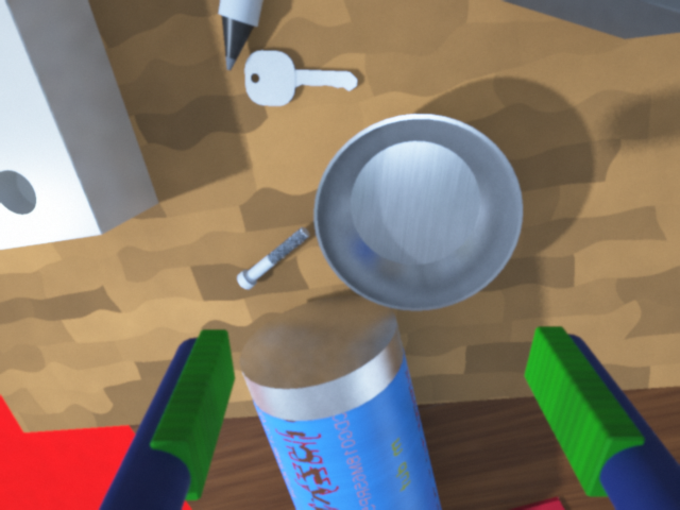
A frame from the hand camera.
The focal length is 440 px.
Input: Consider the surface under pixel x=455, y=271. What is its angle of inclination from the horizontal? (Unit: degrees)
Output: About 52°.
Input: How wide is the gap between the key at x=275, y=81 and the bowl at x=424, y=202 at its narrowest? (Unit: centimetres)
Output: About 2.2 centimetres.
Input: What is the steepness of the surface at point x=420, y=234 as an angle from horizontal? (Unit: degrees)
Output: About 0°.
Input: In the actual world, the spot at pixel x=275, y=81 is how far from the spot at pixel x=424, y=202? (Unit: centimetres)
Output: About 8.1 centimetres.
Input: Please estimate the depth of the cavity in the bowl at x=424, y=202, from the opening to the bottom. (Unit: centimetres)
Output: About 2.0 centimetres.
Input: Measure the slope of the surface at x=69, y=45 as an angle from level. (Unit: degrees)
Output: About 90°.
